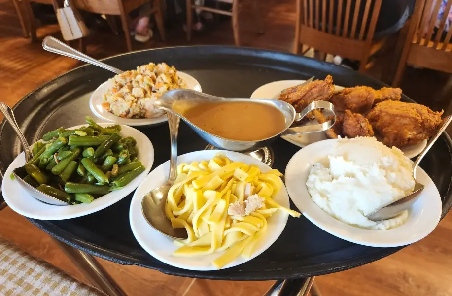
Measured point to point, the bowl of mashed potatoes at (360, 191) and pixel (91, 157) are 314 millimeters apart.
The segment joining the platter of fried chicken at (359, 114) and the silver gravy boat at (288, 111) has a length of 98 millimeters.
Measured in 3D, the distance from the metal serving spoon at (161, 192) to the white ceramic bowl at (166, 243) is 71 millimeters.
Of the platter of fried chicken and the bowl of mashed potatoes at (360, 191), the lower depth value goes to the bowl of mashed potatoes.
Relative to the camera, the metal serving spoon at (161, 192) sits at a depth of 507 millimeters.
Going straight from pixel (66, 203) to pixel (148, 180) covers 94 millimeters.
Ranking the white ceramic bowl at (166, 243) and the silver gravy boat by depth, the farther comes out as the silver gravy boat.
